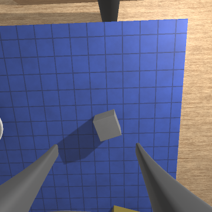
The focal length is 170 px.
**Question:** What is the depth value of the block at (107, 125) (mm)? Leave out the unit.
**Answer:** 424

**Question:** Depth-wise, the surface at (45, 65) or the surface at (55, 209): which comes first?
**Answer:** surface at (45, 65)

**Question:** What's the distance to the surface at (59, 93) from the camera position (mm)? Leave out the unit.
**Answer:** 467

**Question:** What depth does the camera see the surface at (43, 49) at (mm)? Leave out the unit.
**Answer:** 439

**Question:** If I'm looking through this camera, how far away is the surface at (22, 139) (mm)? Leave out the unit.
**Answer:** 505

